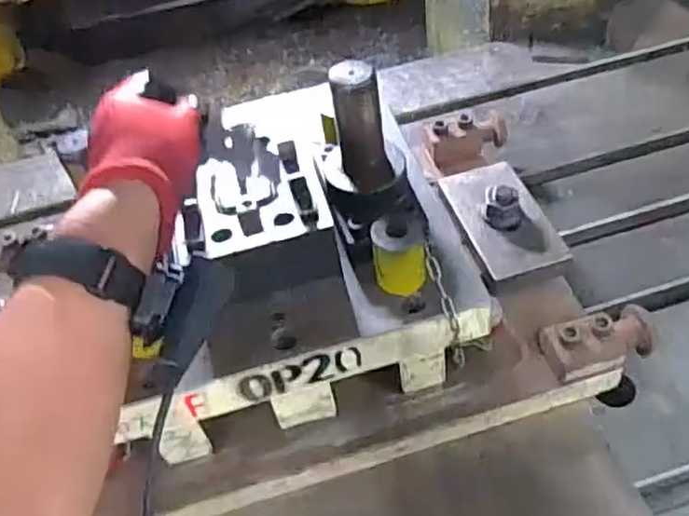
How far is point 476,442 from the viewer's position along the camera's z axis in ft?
2.00

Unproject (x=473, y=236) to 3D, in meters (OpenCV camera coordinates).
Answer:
(0.131, -0.022, 0.685)

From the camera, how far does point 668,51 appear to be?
3.519ft

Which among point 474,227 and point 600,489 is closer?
point 600,489

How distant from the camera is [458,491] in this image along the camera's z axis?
581 millimetres

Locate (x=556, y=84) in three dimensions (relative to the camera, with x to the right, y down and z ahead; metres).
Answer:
(0.311, -0.255, 0.987)

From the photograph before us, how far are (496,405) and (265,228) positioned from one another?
263 mm

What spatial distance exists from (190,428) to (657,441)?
40.7cm

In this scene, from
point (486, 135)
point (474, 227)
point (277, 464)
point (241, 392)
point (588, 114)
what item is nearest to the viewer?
point (241, 392)

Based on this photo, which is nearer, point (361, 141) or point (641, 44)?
point (361, 141)

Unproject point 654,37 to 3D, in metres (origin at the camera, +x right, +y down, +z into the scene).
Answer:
(0.501, -0.356, 1.079)

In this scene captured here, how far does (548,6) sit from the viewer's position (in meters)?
1.10

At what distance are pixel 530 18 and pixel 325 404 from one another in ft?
2.66

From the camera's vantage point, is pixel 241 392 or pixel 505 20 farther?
pixel 505 20

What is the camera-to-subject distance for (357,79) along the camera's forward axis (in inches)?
21.24

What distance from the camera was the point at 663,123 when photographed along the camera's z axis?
0.90 meters

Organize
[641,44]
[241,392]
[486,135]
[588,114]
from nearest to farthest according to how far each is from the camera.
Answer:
[241,392] < [486,135] < [588,114] < [641,44]

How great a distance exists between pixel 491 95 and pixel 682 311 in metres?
0.43

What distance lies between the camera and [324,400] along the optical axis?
57.6cm

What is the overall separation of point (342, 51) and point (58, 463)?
5.209ft

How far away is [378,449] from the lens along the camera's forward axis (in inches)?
23.67

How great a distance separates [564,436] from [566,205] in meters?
0.31

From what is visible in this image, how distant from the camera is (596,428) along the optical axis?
610 millimetres
